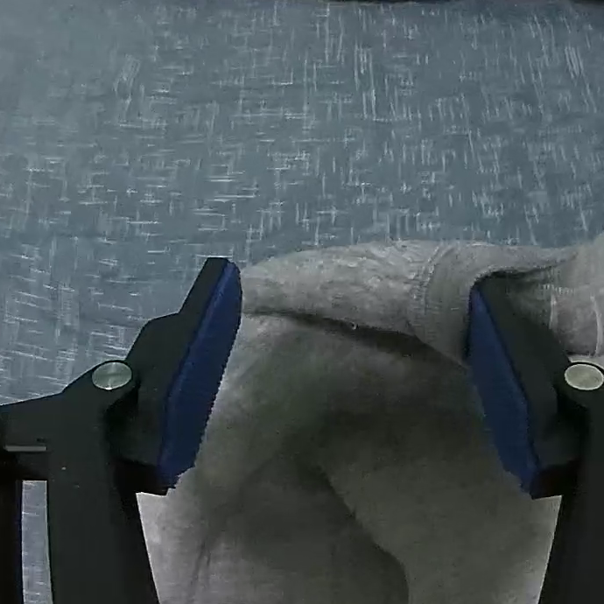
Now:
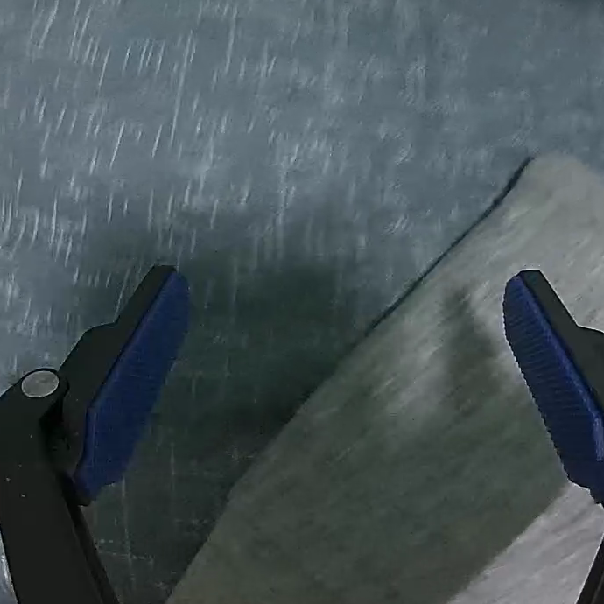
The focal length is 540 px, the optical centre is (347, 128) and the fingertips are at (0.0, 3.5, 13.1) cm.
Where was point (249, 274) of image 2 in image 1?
[258, 237]
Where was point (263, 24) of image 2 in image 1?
[261, 84]
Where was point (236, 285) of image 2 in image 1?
[249, 245]
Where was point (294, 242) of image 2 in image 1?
[288, 214]
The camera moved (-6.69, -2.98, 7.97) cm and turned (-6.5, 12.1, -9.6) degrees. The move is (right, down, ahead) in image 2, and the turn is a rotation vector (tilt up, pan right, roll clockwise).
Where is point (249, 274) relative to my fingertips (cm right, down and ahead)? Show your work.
In image 1: (258, 237)
Lens distortion: small
With the camera's turn undone = (258, 237) rotated by (6.5, -12.1, 9.6) degrees = (124, 152)
Shift in x = 124 - 249 = -125 px
Pixels from centre = 124 - 347 = -223 px
Depth = (focal length * move right - pixels from centre * move ahead) / shift = (540 * (-6.69) - (-223) * 7.97) / (-125) = (-3612.6 - (-1777.31)) / (-125) = -1835.29 / (-125) = 14.7 cm
Right of the camera ≈ -2.8 cm
Down from the camera ≈ 4.1 cm
From the fingertips = (right, down, depth) - fingertips = (-2.8, 4.1, 14.7) - (0.0, 3.5, 13.1) = (-2.8, 0.6, 1.6) cm
Is that point where the fingertips would close? maybe
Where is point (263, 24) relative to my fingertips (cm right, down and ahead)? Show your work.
In image 1: (261, 84)
Lens distortion: small
With the camera's turn undone = (261, 84) rotated by (6.5, -12.1, 9.6) degrees = (151, -8)
Shift in x = 151 - 263 = -112 px
Pixels from centre = 151 - 347 = -196 px
Depth = (focal length * move right - pixels from centre * move ahead) / shift = (540 * (-6.69) - (-196) * 7.97) / (-112) = (-3612.6 - (-1562.12)) / (-112) = -2050.48 / (-112) = 18.3 cm
Right of the camera = (x - centre x) * depth / focal length = (263 - 347) * 18.3 / 540 = -2.8 cm
Down from the camera = (y - centre y) * depth / focal length = (24 - 128) * 18.3 / 540 = -3.5 cm
From the fingertips = (right, down, depth) - fingertips = (-2.8, -3.5, 18.3) - (0.0, 3.5, 13.1) = (-2.8, -7.0, 5.2) cm
Is that point where the fingertips would close? no
